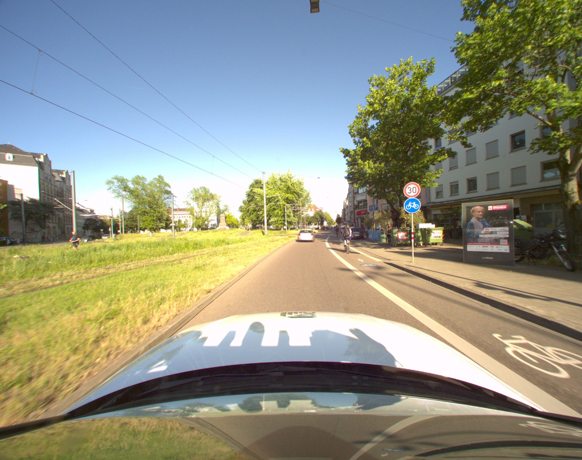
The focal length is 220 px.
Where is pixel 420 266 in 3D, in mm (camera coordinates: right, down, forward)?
(4525, 1329, 7857)

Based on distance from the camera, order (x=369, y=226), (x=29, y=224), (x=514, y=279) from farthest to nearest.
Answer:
(x=29, y=224) > (x=369, y=226) > (x=514, y=279)

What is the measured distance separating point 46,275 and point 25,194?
262 ft

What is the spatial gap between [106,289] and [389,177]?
1702 centimetres

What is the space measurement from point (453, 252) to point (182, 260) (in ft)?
46.1

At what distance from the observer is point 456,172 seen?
24.1 m

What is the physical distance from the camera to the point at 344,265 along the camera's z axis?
887 cm

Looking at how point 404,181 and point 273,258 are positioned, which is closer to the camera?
point 273,258

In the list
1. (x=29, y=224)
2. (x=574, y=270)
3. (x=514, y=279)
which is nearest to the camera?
(x=514, y=279)

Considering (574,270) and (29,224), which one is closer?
(574,270)

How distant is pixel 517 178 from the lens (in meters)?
18.9

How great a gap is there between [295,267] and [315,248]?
26.9ft

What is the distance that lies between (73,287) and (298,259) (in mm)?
7809

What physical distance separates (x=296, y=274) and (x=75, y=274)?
311 inches

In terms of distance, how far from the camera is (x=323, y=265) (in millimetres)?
8923

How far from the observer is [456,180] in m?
24.2

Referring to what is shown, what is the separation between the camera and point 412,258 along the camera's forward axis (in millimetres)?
10073

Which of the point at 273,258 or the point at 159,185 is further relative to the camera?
the point at 159,185

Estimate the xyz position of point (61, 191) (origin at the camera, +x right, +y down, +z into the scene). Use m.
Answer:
(-80.72, -12.77, 75.32)

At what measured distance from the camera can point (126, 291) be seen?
498 cm

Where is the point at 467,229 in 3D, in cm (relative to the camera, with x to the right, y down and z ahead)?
(670, 2, 845)

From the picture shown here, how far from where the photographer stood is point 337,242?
2210 cm

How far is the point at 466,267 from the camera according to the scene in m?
7.51
